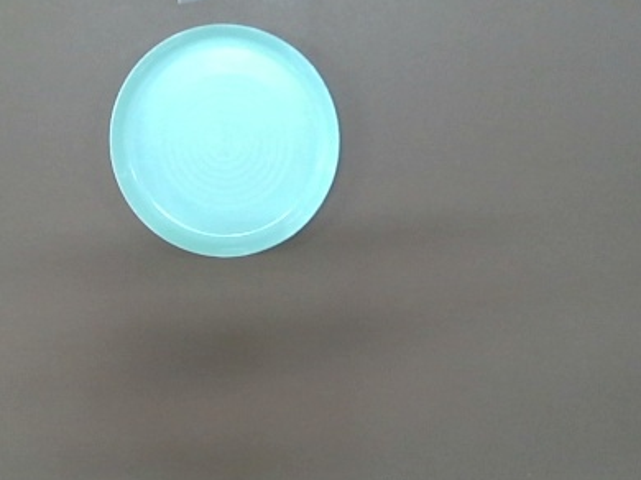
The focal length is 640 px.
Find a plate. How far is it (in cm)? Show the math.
Position in the image: (225, 133)
Endpoints: (225, 25), (225, 255)
Size in pixels = 255 − 25 = 230 px
True size ≈ 18.5 cm
Depth = focal length × true size ÷ size in pixels = 640 × 18.5 ÷ 230 = 51.5 cm
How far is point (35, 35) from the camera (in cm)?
50.6
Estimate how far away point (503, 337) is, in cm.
55.4
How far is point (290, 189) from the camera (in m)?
0.527
